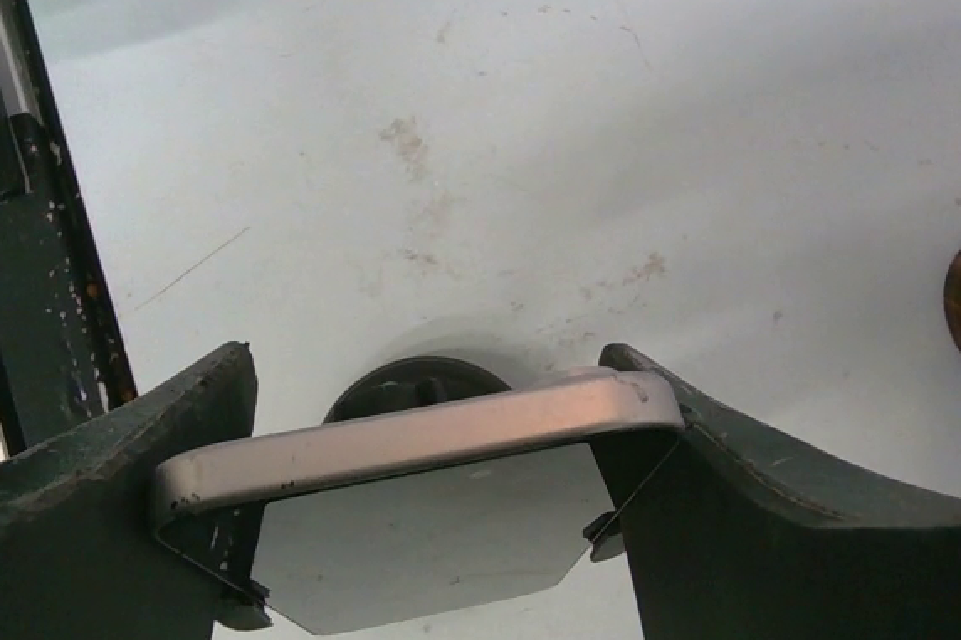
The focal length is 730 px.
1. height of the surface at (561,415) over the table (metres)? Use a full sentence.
The surface at (561,415) is 0.265 metres above the table.
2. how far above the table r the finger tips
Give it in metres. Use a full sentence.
The tool tip's height over the table is 0.210 metres.
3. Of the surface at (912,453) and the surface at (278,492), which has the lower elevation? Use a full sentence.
Of the surface at (912,453) and the surface at (278,492), the surface at (912,453) is lower.
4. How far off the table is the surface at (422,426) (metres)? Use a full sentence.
Relative to the table, the height of the surface at (422,426) is 0.263 metres.
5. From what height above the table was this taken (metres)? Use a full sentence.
The camera is 0.359 metres above the table.
